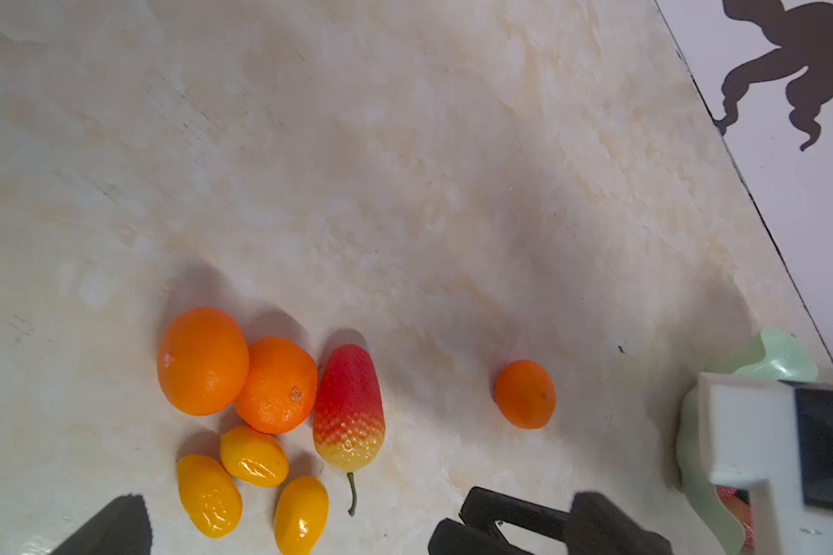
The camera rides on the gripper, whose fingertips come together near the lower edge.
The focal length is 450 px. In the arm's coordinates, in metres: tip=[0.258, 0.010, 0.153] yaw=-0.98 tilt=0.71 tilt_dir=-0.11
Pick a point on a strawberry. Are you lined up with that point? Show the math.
Strawberry: at (349, 427)
Going straight down, the gripper lands at: (222, 410)
Gap right in the image ≈ 0.065 m
Gap up in the image ≈ -0.017 m
Image right, in the arm's axes = (cos(yaw), sin(yaw)) = (cos(-0.98), sin(-0.98)) = (0.557, -0.830)
Image up, in the arm's axes = (-sin(yaw), cos(yaw)) = (0.830, 0.557)
Move = gap right * image right + gap up * image up = 0.065 * (0.557, -0.830) + (-0.017) * (0.830, 0.557) = (0.022, -0.063) m
Goal = tip + move = (0.258, 0.010) + (0.022, -0.063) = (0.280, -0.053) m
Length of the move = sqrt(0.022^2 + (-0.063)^2) = 0.067 m
Lined up (within 0.02 m)? 0.067 >= 0.02, so no
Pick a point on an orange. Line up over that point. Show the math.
Orange: at (203, 358)
Going straight down, the gripper lands at: (222, 410)
Gap right in the image ≈ -0.009 m
Gap up in the image ≈ 0.022 m
Image right, in the arm's axes = (cos(yaw), sin(yaw)) = (cos(-0.98), sin(-0.98)) = (0.557, -0.830)
Image up, in the arm's axes = (-sin(yaw), cos(yaw)) = (0.830, 0.557)
Move = gap right * image right + gap up * image up = -0.009 * (0.557, -0.830) + 0.022 * (0.830, 0.557) = (0.013, 0.020) m
Goal = tip + move = (0.258, 0.010) + (0.013, 0.020) = (0.271, 0.030) m
Length of the move = sqrt(0.013^2 + 0.020^2) = 0.024 m
Lined up before moving (within 0.02 m)? 0.024 >= 0.02, so no
